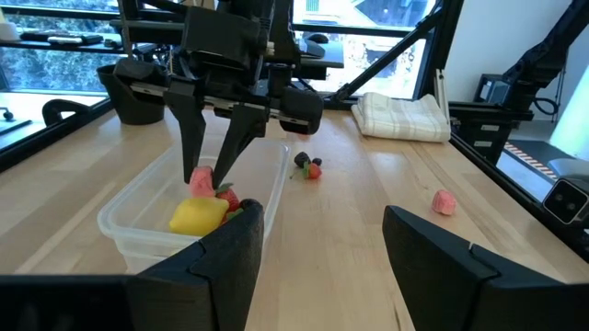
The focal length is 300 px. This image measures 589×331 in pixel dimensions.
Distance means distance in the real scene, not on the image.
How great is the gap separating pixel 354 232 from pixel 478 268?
0.277m

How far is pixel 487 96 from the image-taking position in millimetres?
2428

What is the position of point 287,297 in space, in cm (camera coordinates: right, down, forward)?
(-0.8, 11.0, 25.2)

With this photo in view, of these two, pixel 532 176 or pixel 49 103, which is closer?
pixel 49 103

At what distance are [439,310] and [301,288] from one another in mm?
206

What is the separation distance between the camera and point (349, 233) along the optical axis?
1.087 ft

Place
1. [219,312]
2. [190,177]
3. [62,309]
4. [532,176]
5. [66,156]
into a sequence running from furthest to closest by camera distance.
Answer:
1. [532,176]
2. [66,156]
3. [190,177]
4. [219,312]
5. [62,309]

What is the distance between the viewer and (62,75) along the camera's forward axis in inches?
107.22

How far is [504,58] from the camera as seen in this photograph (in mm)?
2464

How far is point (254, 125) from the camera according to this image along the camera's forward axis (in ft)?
0.921

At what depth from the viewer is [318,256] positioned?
29.7 centimetres

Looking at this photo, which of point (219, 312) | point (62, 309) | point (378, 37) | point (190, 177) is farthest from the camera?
point (378, 37)

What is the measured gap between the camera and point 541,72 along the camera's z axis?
631mm

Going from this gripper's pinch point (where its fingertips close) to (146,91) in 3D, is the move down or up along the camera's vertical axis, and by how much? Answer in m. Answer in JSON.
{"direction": "up", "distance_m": 0.093}

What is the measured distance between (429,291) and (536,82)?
789 mm

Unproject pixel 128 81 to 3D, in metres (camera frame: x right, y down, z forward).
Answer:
(-0.158, -0.081, 0.276)

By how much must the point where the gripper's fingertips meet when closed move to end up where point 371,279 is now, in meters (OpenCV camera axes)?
(0.059, 0.084, 0.166)

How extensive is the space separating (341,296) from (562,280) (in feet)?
0.728

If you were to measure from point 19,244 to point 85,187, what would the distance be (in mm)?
103

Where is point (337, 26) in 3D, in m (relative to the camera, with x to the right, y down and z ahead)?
(0.400, -1.420, 2.966)

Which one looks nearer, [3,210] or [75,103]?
[3,210]

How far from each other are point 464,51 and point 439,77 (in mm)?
2252

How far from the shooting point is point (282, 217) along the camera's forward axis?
34.7 centimetres

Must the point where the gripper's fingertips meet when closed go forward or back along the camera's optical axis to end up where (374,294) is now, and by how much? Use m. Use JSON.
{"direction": "forward", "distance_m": 0.150}

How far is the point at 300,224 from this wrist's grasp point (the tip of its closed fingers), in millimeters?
234

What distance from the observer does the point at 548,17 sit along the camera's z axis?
232.1 cm

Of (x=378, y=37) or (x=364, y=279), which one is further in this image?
(x=378, y=37)
